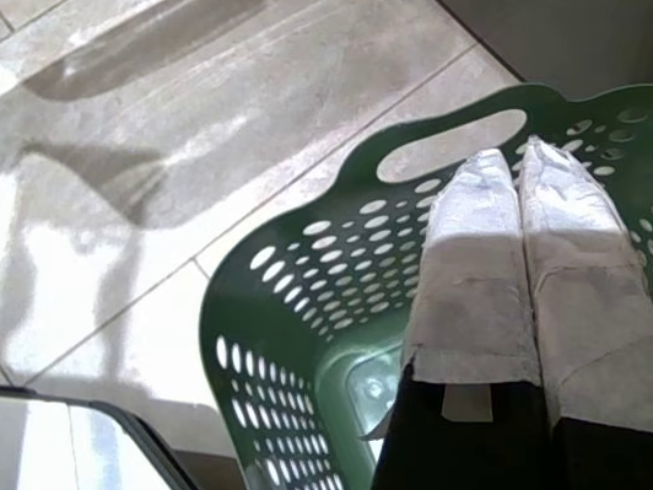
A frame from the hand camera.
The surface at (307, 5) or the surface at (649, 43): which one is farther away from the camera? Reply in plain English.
The surface at (307, 5) is farther.
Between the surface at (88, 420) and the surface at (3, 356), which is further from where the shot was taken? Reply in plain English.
That's the surface at (3, 356).
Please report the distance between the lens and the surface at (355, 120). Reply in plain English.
I'd say 84.9 cm.
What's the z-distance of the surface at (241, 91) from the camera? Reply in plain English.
It's 87.1 cm away.
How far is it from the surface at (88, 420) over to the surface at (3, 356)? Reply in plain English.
I get 32.1 cm.
